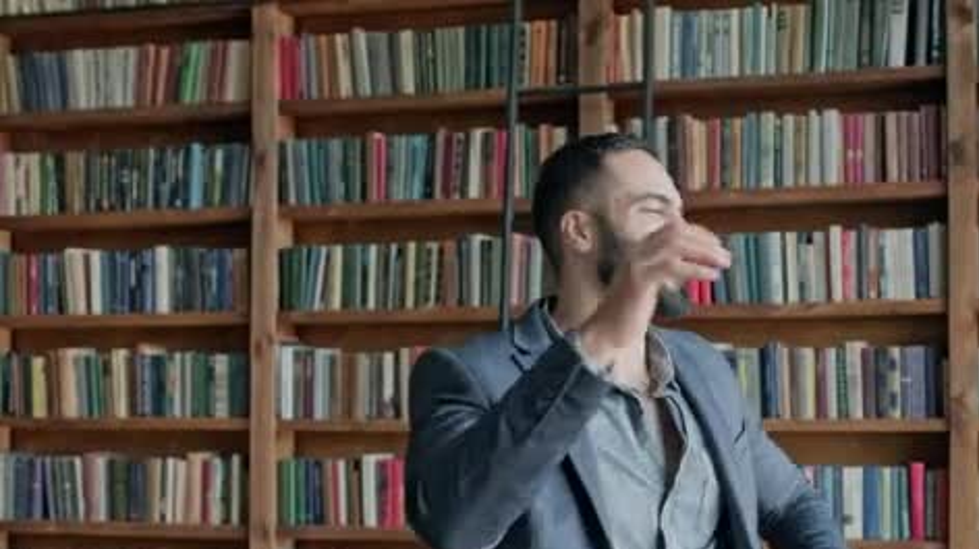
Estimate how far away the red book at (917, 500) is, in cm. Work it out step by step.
Edges: (917, 461), (917, 540)
Physical size ≈ 18.4 cm
Apparent size = 540 − 461 = 79 px
Focal length ≈ 1290 px
Distance = focal length × physical size / apparent size = 1290 × 18.4 / 79 = 300.5 cm
